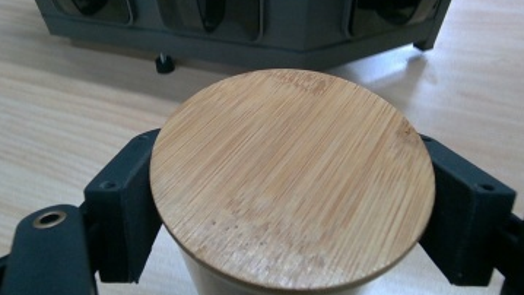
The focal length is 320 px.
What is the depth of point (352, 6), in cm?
20.7
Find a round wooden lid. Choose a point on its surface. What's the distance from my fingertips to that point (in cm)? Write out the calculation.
Where the fingertips would meet: pixel (275, 148), depth ≈ 11.2 cm
Round wooden lid: pixel (292, 173), depth ≈ 7.1 cm
Forward = object depth - fingertip depth = 7.1 - 11.2 = -4.1 cm
Right of the fingertips ≈ 0.1 cm
Down from the fingertips ≈ 0.3 cm
Straight-line distance = sqrt(forward^2 + right^2 + down^2) = sqrt((-4.1)^2 + 0.1^2 + 0.3^2) = 4.1 cm
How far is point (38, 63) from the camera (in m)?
0.30
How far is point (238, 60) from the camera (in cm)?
24.7
